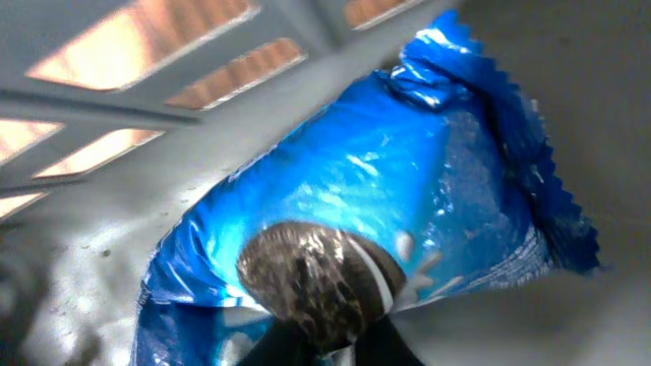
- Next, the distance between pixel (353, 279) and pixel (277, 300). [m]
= 0.02
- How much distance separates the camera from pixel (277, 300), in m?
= 0.08
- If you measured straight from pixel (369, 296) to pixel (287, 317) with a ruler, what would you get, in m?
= 0.02
